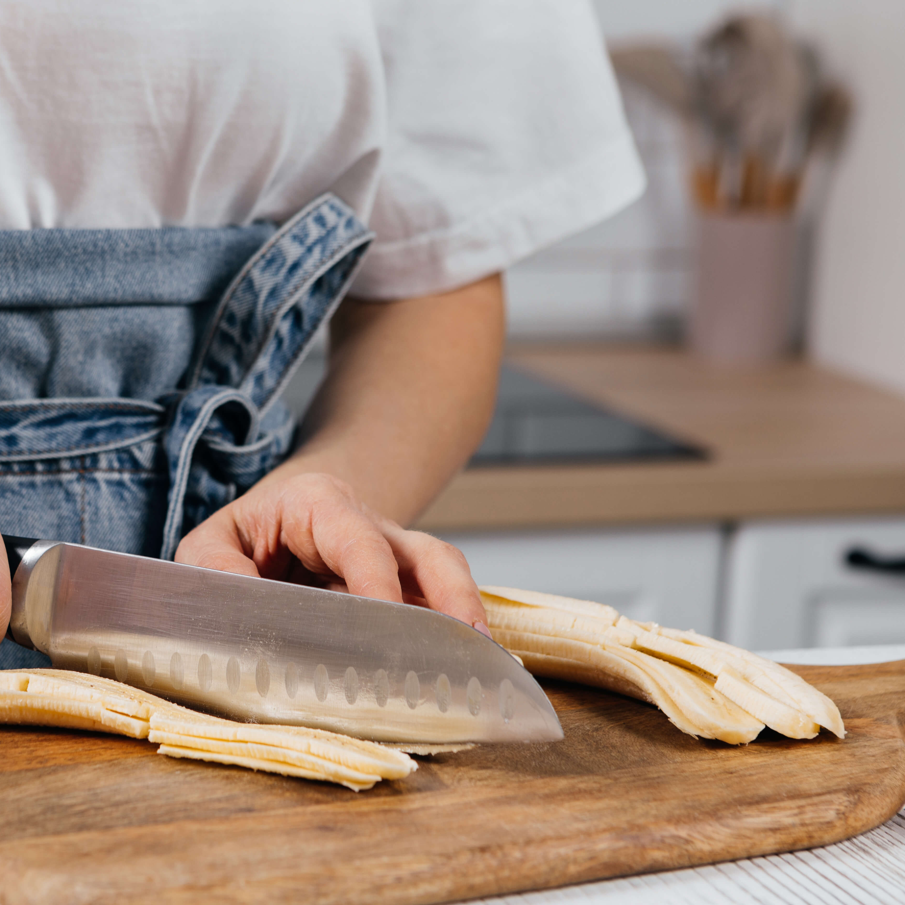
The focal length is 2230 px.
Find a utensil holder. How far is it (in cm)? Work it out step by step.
Location: (742, 287)
Edge pixels: (738, 366), (749, 214)
Apparent size = sqrt((749 - 738)^2 + (366 - 214)^2) = 152 px
Physical size: about 12.5 cm
Depth = focal length * physical size / apparent size = 2230 * 12.5 / 152 = 183.4 cm
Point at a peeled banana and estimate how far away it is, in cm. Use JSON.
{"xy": [154, 723], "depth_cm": 77.5}
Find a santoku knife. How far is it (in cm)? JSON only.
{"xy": [262, 645], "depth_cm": 80.8}
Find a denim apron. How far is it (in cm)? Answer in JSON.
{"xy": [25, 373], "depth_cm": 93.9}
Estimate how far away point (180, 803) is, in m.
0.740
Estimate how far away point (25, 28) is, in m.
0.903
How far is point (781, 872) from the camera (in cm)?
73.6
